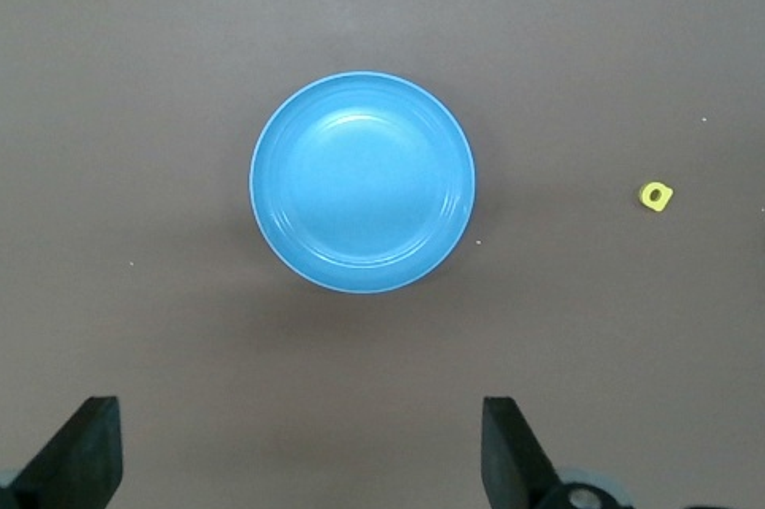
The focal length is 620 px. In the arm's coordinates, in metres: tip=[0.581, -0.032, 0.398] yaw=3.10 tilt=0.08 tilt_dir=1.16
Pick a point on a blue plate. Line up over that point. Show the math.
Blue plate: at (362, 162)
Where the gripper would land: (343, 173)
Error right in the picture ≈ 0.018 m
Error up in the picture ≈ 0.010 m
Picture right, in the arm's axes = (cos(yaw), sin(yaw)) = (cos(3.10), sin(3.10)) = (-0.999, 0.042)
Picture up, in the arm's axes = (-sin(yaw), cos(yaw)) = (-0.042, -0.999)
Move = error right · picture right + error up · picture up = 0.018 · (-0.999, 0.042) + 0.010 · (-0.042, -0.999) = (-0.018, -0.009) m
New position = tip + move = (0.581, -0.032) + (-0.018, -0.009) = (0.563, -0.041) m
Distance to move = √((-0.018)² + (-0.009)²) = 0.02012 m
Lined up before moving (within 0.02 m)? 0.02012 ≥ 0.02, so no
